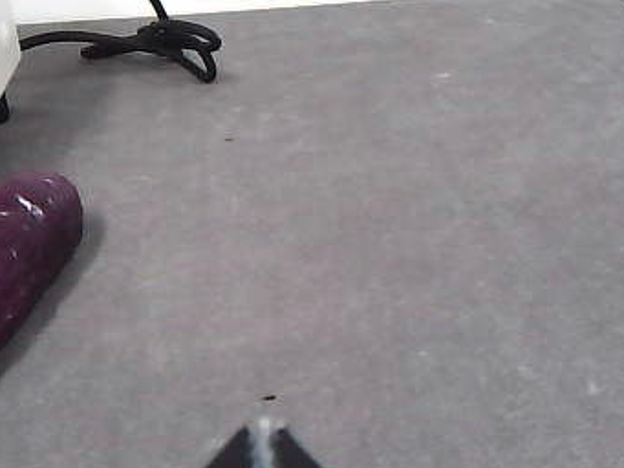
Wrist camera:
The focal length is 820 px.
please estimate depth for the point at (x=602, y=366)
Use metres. about 0.331 metres
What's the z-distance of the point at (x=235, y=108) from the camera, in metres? about 0.569 metres
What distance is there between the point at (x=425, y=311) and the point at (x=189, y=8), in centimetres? about 49.7 centimetres
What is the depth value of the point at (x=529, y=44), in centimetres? about 67.1 centimetres
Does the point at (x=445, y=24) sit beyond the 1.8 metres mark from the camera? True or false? false
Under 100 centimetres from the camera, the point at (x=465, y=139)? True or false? true
